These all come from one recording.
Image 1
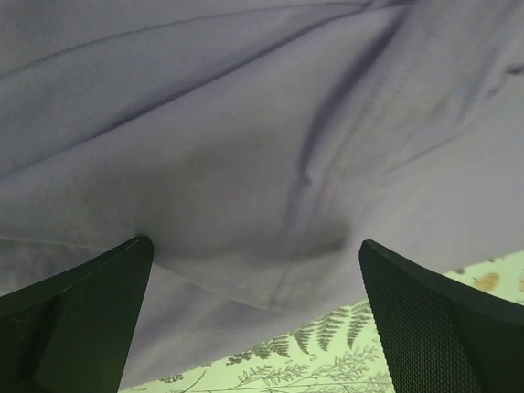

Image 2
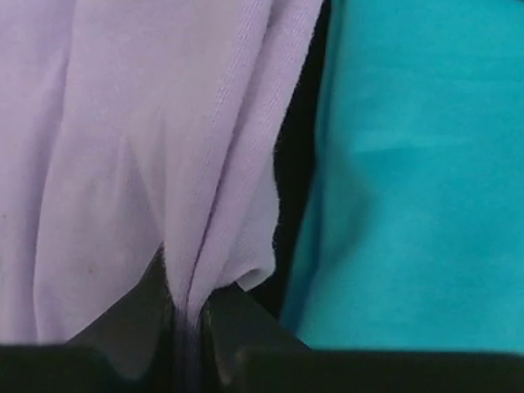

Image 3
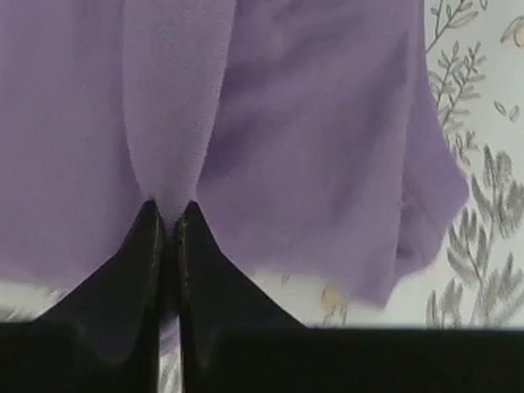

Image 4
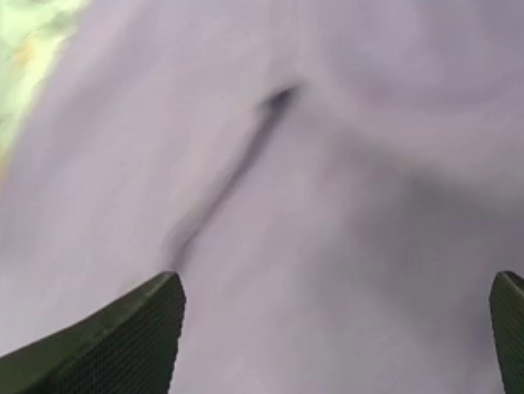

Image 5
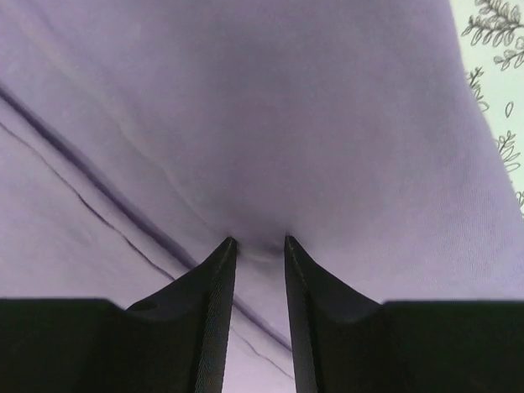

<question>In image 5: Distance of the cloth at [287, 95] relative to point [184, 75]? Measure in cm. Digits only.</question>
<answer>3.6</answer>
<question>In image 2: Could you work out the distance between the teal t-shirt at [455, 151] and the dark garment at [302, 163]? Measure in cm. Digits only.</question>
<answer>5.3</answer>
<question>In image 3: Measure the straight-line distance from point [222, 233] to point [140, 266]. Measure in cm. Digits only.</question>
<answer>10.0</answer>
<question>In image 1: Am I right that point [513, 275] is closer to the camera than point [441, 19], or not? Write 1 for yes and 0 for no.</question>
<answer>0</answer>
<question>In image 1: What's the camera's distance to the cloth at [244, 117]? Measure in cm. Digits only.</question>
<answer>12.9</answer>
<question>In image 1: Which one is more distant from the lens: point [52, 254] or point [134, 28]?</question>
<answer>point [52, 254]</answer>
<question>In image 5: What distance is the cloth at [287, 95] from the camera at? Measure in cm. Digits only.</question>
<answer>11.5</answer>
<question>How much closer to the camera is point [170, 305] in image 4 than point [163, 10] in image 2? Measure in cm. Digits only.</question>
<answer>4.5</answer>
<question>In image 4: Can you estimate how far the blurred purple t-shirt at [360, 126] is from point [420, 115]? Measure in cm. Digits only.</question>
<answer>2.2</answer>
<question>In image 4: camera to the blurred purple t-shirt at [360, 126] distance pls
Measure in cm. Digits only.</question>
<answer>21.0</answer>
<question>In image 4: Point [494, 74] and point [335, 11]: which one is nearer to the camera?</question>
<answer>point [494, 74]</answer>
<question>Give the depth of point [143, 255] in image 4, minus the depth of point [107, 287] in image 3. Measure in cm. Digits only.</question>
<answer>18.5</answer>
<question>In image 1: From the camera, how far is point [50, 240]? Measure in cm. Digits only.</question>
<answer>13.1</answer>
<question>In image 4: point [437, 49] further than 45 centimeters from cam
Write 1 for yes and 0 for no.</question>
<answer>0</answer>
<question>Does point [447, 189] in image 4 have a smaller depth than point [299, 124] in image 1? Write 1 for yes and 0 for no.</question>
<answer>0</answer>
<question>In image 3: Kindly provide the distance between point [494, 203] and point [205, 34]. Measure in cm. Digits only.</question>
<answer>12.6</answer>
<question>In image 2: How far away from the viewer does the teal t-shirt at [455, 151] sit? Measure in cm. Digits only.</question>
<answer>19.5</answer>
